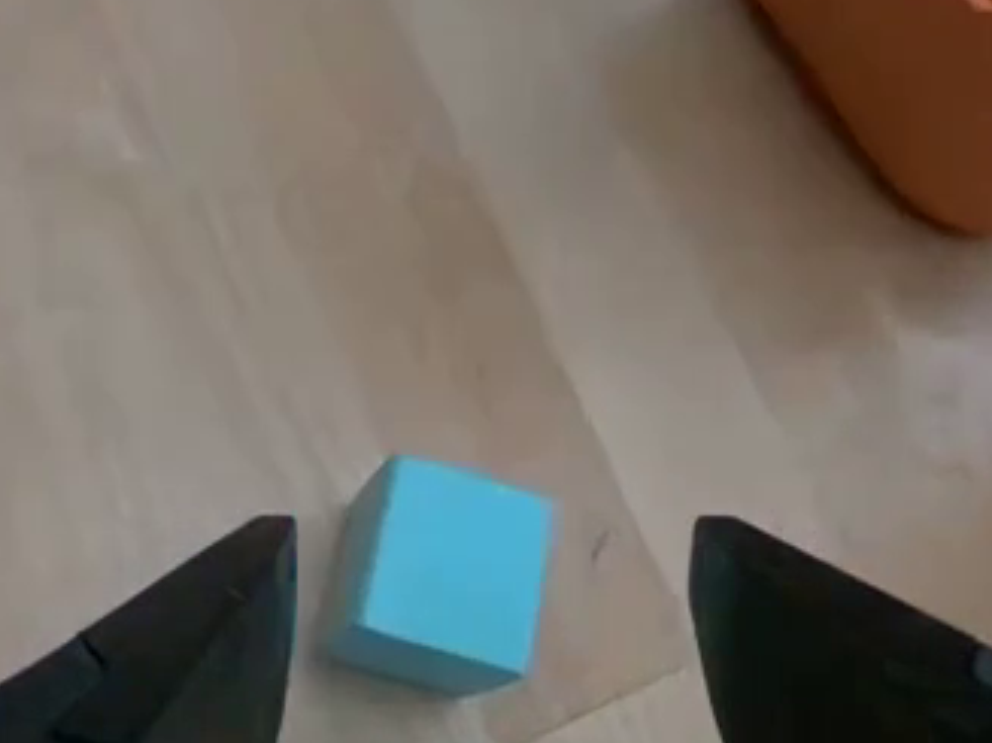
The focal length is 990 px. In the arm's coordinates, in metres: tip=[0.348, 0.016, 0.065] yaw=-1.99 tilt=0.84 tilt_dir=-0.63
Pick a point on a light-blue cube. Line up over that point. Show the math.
Light-blue cube: pixel (444, 574)
Where the gripper would land: (399, 635)
Offset right in the picture ~ 0.006 m
Offset up in the picture ~ 0.010 m
Picture right, in the arm's axes = (cos(yaw), sin(yaw)) = (cos(-1.99), sin(-1.99)) = (-0.407, -0.913)
Picture up, in the arm's axes = (-sin(yaw), cos(yaw)) = (0.913, -0.407)
Move = offset right * picture right + offset up * picture up = 0.006 * (-0.407, -0.913) + 0.010 * (0.913, -0.407) = (0.007, -0.010) m
Goal = tip + move = (0.348, 0.016) + (0.007, -0.010) = (0.355, 0.006) m
Length of the move = sqrt(0.007**2 + (-0.010)**2) = 0.012 m
Already lined up (within 0.02 m)? 0.012 < 0.02, so yes
